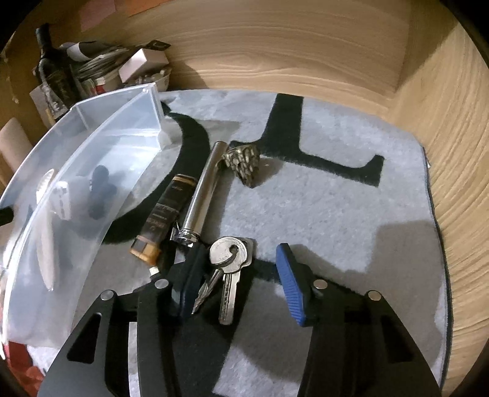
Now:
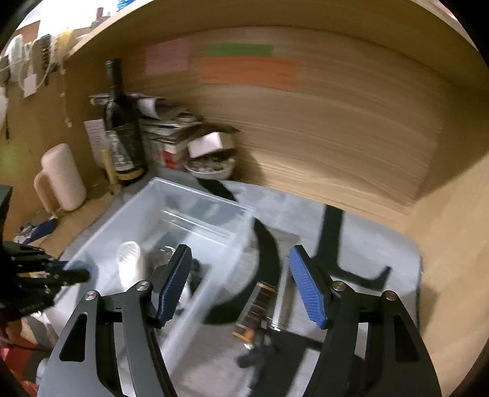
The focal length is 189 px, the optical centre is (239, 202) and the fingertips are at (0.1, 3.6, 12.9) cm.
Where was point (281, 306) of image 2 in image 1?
[199, 202]
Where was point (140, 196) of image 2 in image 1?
[58, 124]
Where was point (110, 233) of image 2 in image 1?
[31, 166]
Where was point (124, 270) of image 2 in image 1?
[39, 197]
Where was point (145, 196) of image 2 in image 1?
[64, 123]
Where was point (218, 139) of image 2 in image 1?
[143, 55]
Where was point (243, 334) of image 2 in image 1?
[142, 251]
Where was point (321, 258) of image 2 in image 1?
[274, 141]
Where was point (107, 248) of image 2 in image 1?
[30, 183]
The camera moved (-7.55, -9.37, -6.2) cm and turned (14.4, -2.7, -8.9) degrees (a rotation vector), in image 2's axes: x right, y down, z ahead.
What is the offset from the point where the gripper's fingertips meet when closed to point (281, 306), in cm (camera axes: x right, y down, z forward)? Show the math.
In image 1: (199, 202)
Lens distortion: too large to triangulate
Estimated depth: about 20.7 cm
Right of the camera: about 5.3 cm
Down from the camera: about 13.0 cm
From the fingertips = (right, down, depth) - fingertips = (5.3, 13.0, 20.7) - (0.1, 3.6, 12.9) = (5.2, 9.4, 7.8) cm
Would the fingertips close on that exact spot? no
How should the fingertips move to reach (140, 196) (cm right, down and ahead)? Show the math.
In image 1: (58, 124)
Lens distortion: too large to triangulate
Estimated depth: about 24.8 cm
Right of the camera: about -14.5 cm
Down from the camera: about -0.9 cm
From the fingertips = (right, down, depth) - fingertips = (-14.5, -0.9, 24.8) - (0.1, 3.6, 12.9) = (-14.6, -4.5, 11.9) cm
Would the fingertips close on that exact spot? no
